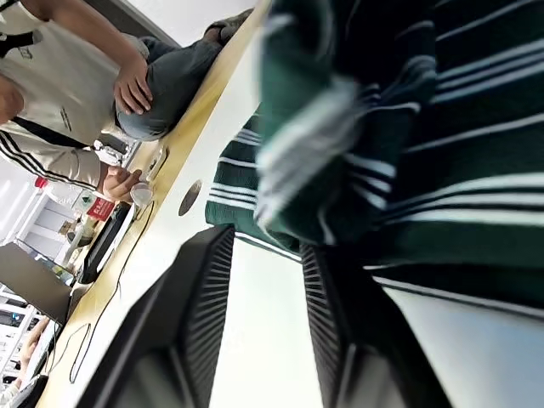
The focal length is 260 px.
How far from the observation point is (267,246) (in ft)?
0.48

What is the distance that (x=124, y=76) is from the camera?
2.400 feet

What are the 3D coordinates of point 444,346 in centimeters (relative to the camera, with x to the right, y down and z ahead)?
(4.9, 3.7, 7.4)

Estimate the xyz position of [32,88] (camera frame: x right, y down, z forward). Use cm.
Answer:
(-61.8, -33.2, 65.2)

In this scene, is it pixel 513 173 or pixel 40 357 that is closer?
pixel 513 173

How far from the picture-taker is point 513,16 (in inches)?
4.14

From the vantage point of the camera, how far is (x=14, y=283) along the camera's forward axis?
60.1 cm

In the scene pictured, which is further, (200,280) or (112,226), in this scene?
(112,226)

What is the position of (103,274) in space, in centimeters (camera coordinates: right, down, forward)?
(-36.0, 12.2, 54.8)

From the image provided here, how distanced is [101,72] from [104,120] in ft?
0.46

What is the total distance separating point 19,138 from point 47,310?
1.563ft

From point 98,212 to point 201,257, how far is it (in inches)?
32.51

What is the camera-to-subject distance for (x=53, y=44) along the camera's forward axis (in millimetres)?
621

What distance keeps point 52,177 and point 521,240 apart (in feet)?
3.42

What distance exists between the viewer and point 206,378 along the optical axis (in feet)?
0.21

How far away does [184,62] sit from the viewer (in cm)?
79.6

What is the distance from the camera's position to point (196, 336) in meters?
0.06

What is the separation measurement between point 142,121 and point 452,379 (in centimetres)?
93.6

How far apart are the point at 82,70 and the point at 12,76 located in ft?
0.51

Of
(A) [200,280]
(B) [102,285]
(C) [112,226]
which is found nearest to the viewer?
(A) [200,280]

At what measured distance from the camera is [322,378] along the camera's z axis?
6.7 cm

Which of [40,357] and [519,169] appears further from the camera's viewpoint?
[40,357]

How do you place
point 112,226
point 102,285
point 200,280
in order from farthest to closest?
point 112,226
point 102,285
point 200,280
